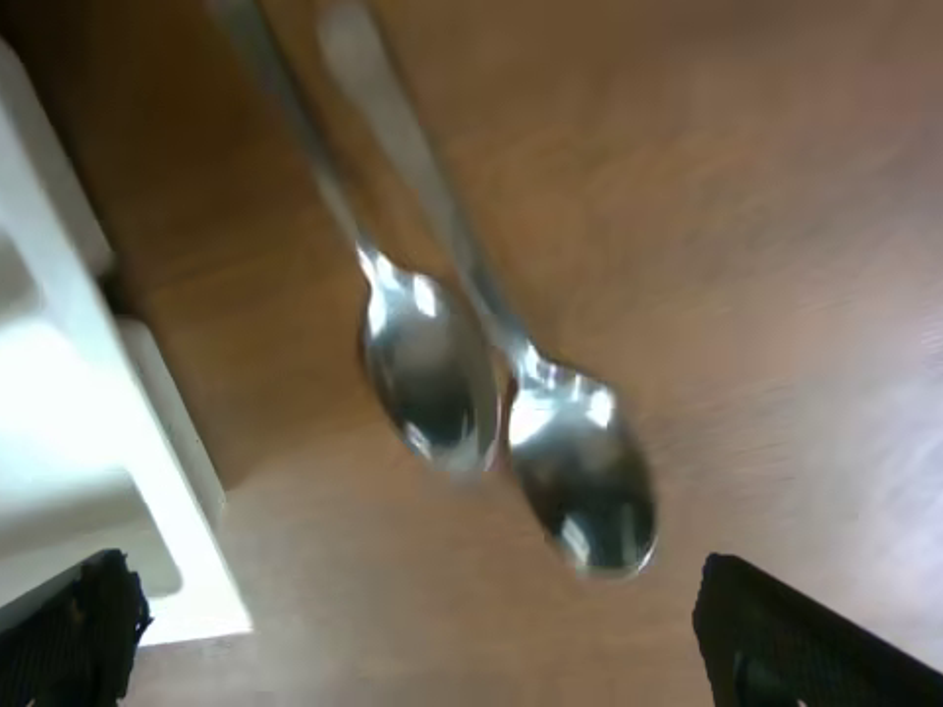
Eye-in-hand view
The gap between the jaw tips and the handle at (354, 52) is about seven inches.
The left-right offset of the small metal spoon at (578, 460) with respect to the end effector is two inches right.
